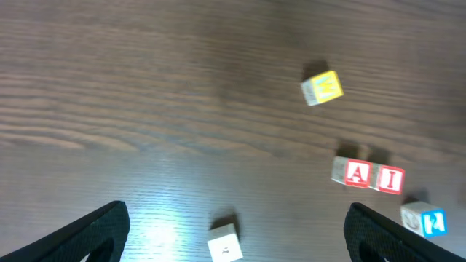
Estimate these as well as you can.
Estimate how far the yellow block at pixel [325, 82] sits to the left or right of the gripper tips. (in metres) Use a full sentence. The lateral move that lines the hand up with the yellow block at pixel [325, 82] is 0.102 metres to the right.
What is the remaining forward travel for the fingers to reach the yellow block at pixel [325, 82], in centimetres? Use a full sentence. In the gripper's forward direction, the gap from the tips to the yellow block at pixel [325, 82] measures 19.0 centimetres.
